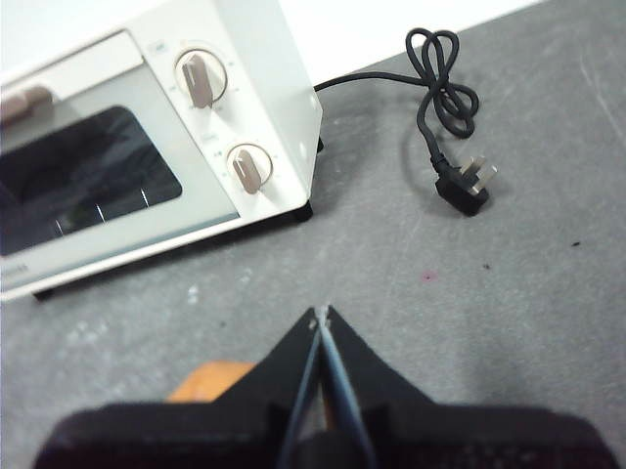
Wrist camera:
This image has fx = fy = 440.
Input: Determine whether point (177,268) or the potato at pixel (210,379) is closer to the camera.
Output: the potato at pixel (210,379)
Input: What's the distance to point (611,214) from the camera position? No need to be exact.
Output: 28 cm
Input: Quick one: depth of point (109,95)? No need to be exact.
Output: 33 cm
